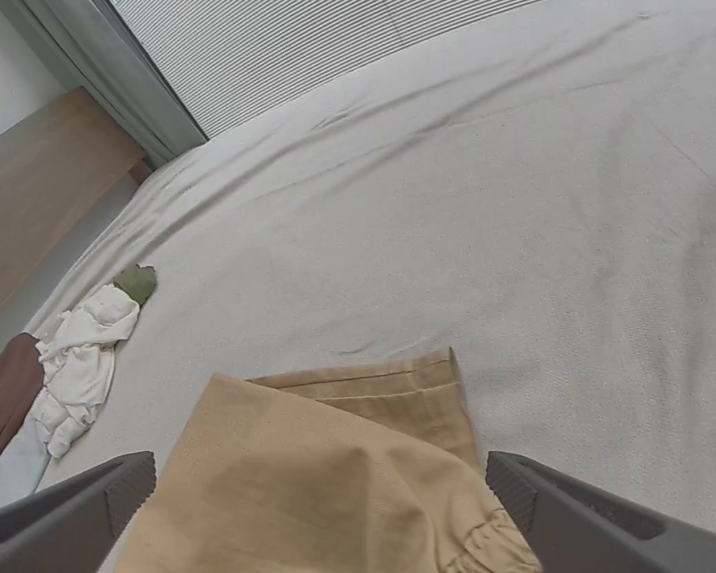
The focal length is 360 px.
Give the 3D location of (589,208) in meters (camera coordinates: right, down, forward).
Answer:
(0.176, -0.057, 0.244)

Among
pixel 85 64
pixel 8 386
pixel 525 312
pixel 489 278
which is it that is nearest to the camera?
pixel 525 312

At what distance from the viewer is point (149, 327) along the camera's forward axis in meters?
0.42

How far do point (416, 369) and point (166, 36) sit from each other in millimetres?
1430

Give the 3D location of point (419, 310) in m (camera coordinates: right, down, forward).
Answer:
(0.043, 0.017, 0.254)

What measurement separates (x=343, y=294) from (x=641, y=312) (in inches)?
8.50

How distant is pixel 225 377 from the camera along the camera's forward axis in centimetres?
26.2

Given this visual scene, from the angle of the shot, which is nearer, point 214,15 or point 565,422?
point 565,422

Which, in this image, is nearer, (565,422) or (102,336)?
(565,422)

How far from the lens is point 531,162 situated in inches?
12.17

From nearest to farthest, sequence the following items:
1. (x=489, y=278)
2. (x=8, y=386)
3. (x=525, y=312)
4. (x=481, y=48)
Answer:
1. (x=525, y=312)
2. (x=489, y=278)
3. (x=8, y=386)
4. (x=481, y=48)

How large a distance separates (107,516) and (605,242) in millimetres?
287

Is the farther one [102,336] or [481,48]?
[481,48]

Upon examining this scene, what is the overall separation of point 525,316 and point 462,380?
0.06 m

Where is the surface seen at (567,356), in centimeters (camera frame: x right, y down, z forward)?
(11.6, 3.9, 18.2)

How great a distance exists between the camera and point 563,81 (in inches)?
15.12

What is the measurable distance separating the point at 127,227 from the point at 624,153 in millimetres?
1033

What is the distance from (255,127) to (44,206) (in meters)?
0.72

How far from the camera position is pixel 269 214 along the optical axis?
47.6 centimetres

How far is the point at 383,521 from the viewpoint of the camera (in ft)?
0.43

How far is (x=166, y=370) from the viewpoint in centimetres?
34.6

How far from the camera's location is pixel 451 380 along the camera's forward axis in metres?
0.20

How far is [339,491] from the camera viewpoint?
0.490 ft
